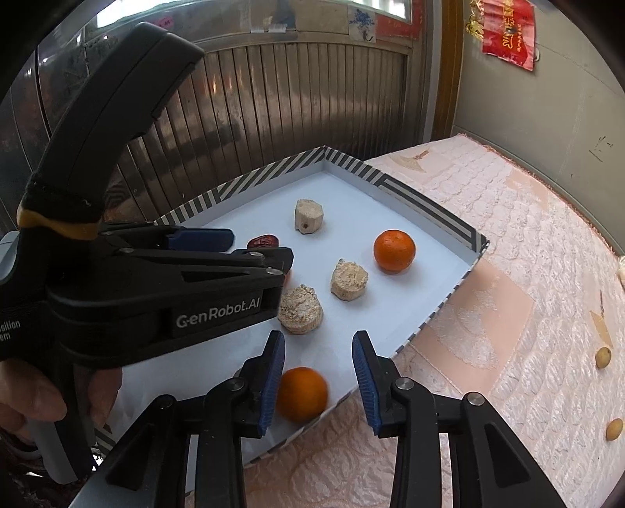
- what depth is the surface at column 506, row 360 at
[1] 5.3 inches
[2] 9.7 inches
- [1]
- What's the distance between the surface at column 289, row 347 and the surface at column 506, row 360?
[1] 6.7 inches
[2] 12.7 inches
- [1]
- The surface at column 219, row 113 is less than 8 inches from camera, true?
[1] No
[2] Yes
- [1]
